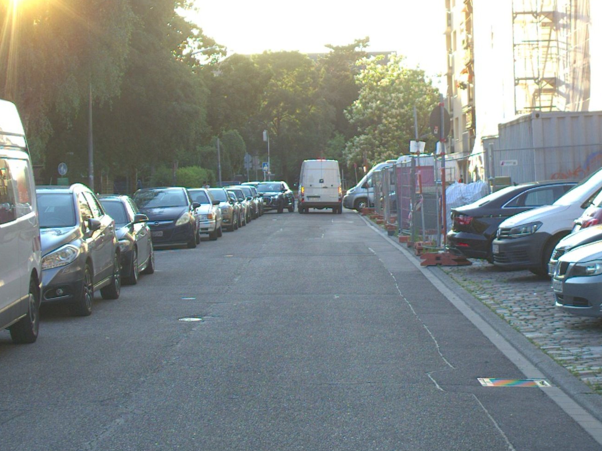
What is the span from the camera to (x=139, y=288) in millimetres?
23830

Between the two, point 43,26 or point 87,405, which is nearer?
point 87,405

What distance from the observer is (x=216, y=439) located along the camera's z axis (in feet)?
31.7

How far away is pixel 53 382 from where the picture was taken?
41.4ft

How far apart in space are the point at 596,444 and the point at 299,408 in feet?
7.48

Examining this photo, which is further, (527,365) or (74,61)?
(74,61)

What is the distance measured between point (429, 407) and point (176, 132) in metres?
51.2

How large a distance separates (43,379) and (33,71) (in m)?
30.5

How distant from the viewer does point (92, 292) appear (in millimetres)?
18314

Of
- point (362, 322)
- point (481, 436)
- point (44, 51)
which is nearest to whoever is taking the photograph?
point (481, 436)

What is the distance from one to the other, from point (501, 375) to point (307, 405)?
2.56 metres

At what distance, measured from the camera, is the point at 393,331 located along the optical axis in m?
16.8

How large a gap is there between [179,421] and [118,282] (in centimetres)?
1010

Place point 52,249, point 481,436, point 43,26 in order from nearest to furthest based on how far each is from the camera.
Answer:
1. point 481,436
2. point 52,249
3. point 43,26

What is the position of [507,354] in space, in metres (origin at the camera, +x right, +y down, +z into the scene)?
(1.92, 1.19, 14.75)

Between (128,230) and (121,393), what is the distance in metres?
10.1

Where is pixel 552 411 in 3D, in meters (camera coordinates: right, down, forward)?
(1.78, 1.30, 11.20)

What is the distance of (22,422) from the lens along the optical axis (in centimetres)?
1041

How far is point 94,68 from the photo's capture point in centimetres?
4619

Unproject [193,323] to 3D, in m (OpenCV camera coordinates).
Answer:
(-1.22, 1.10, 17.94)

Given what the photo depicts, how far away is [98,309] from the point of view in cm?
1858

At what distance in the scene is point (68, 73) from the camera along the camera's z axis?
142ft

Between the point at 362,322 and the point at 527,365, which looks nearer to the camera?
the point at 527,365
